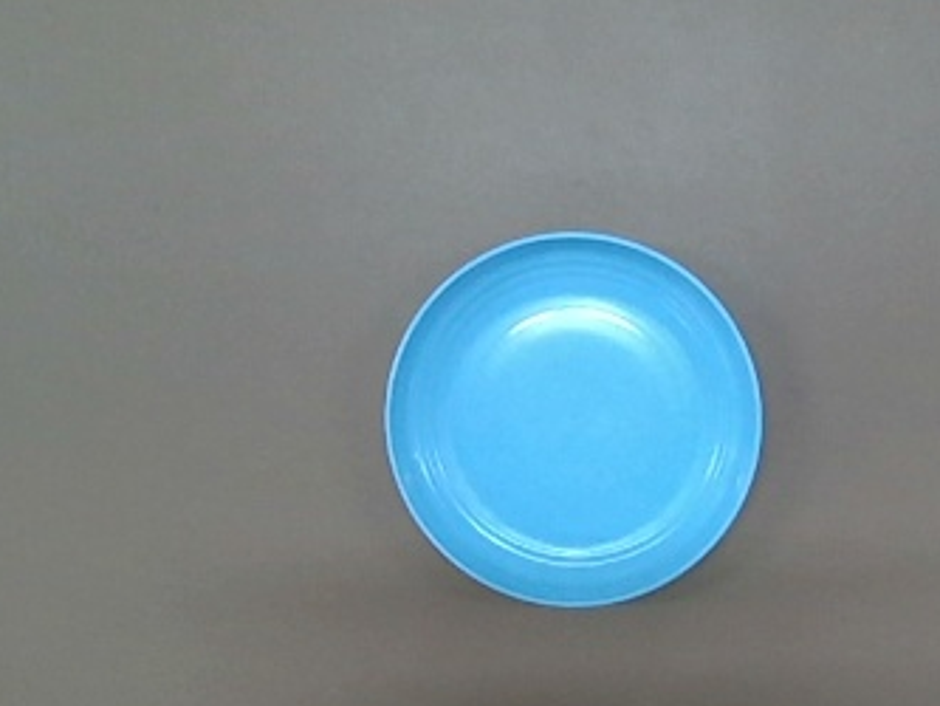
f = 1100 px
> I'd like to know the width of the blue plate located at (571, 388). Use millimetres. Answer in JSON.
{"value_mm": 197}
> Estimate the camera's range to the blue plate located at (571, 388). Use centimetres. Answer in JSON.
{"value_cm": 59.1}
